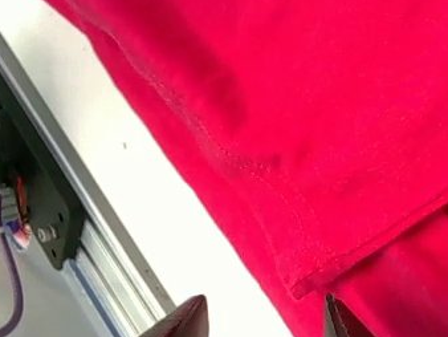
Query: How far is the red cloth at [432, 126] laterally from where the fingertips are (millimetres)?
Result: 45 millimetres right to line up with the red cloth at [432, 126].
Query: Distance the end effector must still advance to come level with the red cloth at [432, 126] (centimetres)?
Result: Approximately 3.1 centimetres.
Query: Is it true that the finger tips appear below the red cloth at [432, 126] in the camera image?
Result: Yes.
